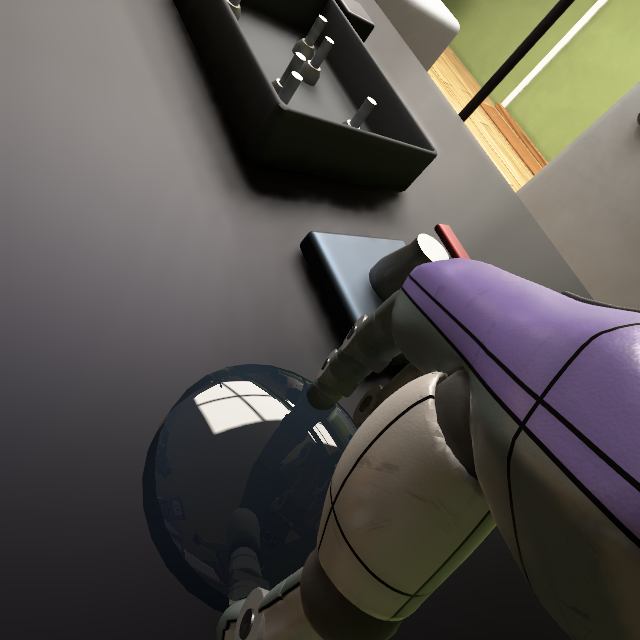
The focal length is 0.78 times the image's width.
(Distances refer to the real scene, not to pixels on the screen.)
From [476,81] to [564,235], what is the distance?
2766 mm

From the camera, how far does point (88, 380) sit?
9.94 inches

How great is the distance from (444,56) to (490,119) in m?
0.885

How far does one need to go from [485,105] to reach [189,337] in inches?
190.21

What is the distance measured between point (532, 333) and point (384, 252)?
370 millimetres

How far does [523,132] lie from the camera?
4.542 metres

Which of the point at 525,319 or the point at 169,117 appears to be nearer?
the point at 525,319

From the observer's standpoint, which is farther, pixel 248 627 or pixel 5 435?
pixel 5 435

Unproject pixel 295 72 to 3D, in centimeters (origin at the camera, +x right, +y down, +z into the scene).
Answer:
(-2.3, -22.8, 46.5)

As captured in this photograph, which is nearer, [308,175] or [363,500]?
[363,500]

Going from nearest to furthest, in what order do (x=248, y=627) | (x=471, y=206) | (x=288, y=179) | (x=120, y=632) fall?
(x=248, y=627) → (x=120, y=632) → (x=288, y=179) → (x=471, y=206)

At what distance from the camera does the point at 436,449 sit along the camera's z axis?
0.085 m

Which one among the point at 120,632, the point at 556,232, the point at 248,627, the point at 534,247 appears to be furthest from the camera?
the point at 556,232

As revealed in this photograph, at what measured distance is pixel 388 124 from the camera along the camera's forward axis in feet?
1.951

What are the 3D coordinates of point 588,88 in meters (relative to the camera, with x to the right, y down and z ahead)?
(2.208, -1.904, 4.150)

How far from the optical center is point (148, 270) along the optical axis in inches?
12.32

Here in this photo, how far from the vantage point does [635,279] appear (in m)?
2.573

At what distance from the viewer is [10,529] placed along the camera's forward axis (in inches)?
7.90

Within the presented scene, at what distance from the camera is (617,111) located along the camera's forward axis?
8.537 feet

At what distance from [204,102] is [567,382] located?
0.462m

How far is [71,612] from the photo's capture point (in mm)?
197

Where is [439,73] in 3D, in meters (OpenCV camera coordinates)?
(1.007, -2.077, 4.251)
